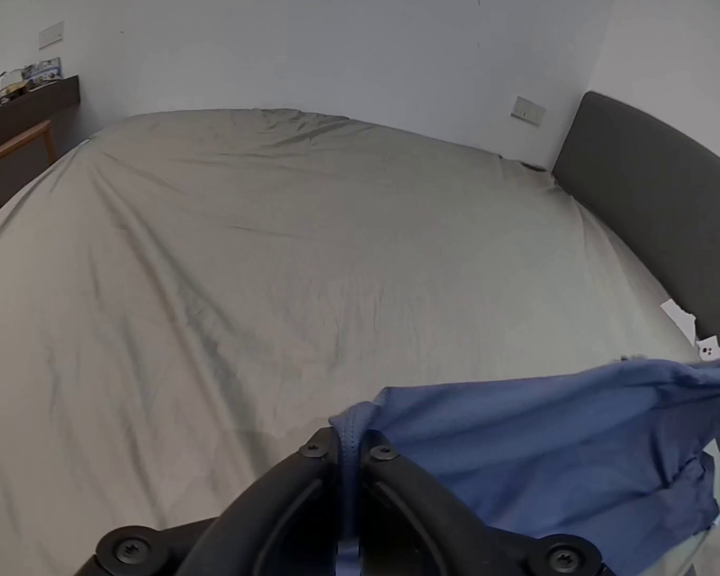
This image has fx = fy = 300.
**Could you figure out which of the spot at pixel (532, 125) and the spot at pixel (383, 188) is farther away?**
the spot at pixel (532, 125)

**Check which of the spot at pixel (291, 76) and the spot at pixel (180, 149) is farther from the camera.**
the spot at pixel (291, 76)

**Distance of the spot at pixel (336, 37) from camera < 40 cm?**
no

